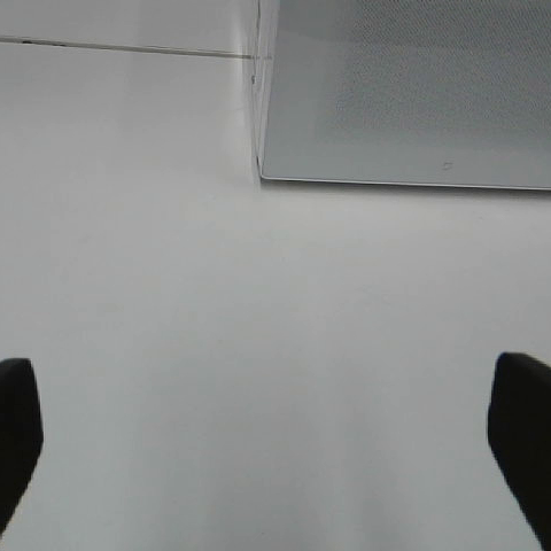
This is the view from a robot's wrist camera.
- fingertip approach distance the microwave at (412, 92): 37.0 cm.
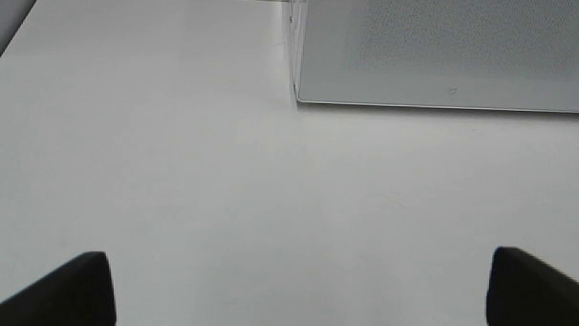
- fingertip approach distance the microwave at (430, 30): 37.0 cm.
